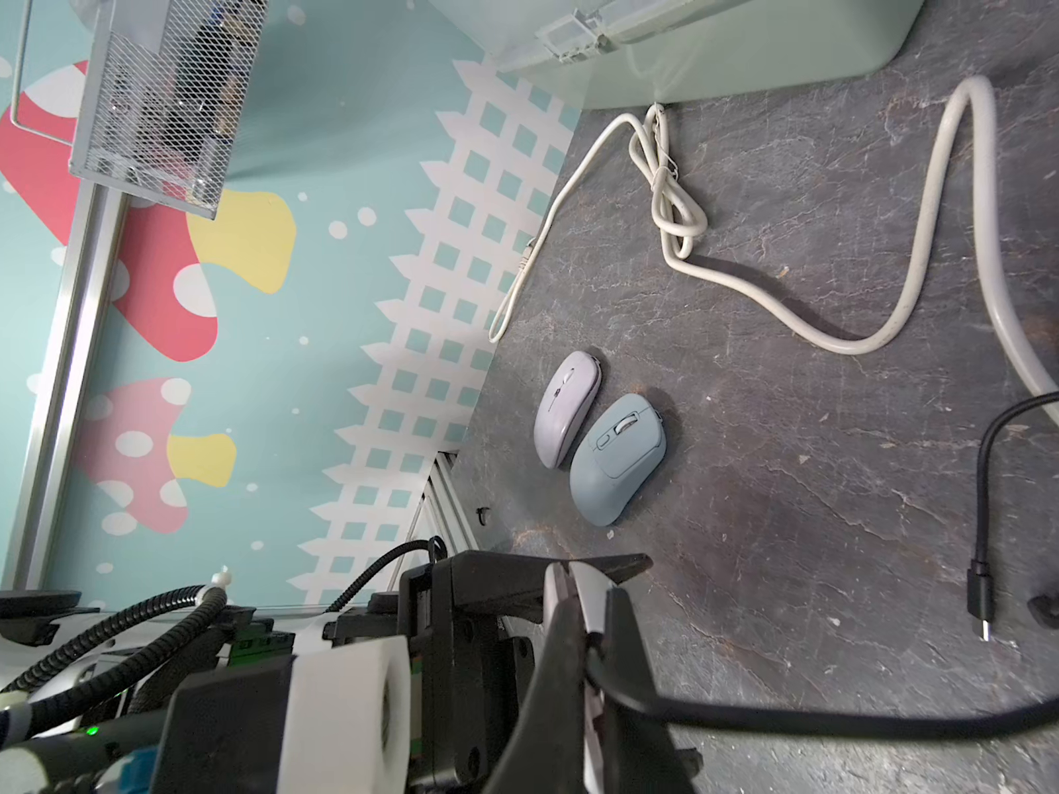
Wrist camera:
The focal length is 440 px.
width of the light blue mouse near x=617, y=456? Roughly is fine.
=> 6 cm
Camera-to-lilac mouse near x=566, y=409 range? Roughly is fine.
=> 41 cm
In this picture, how far from the camera is the light blue mouse near x=617, y=456? Roughly is fine.
=> 33 cm
Can u tell how long the light blue mouse near x=617, y=456 is
Roughly is fine.
=> 10 cm
